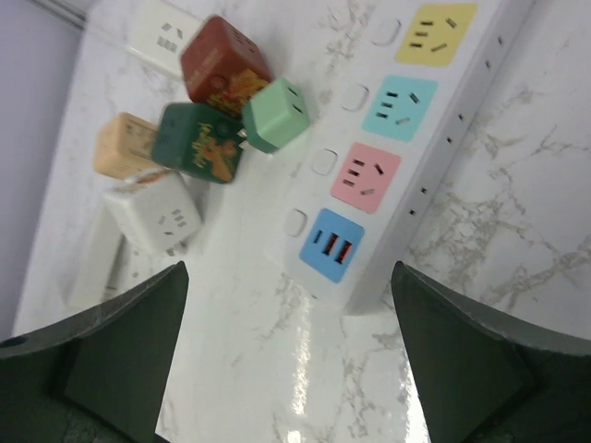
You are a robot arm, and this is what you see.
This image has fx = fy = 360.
Prompt: Imagine the robot picked up the white power strip at pixel (389,137) and placed it at the plug at pixel (226,71). Would it have moved the object closer to the camera or farther from the camera? Answer in JSON.
Response: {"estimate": "farther"}

Prompt: To place the white power strip at pixel (389,137) at the horizontal centre of the image, should we move it left or right? Answer in JSON.
Response: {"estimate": "left"}

Prompt: The green cube at pixel (275,117) is the destination. Which way should the white power strip at pixel (389,137) be pushed: left or right? Answer in JSON.
Response: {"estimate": "left"}

Prompt: The green cube at pixel (275,117) narrower than 100 millimetres? Answer in JSON.
Response: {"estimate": true}

Prompt: Would a person carrying the white power strip at pixel (389,137) over to the plug at pixel (226,71) have to move it toward the right or the left side of the photo? Answer in JSON.
Response: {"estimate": "left"}

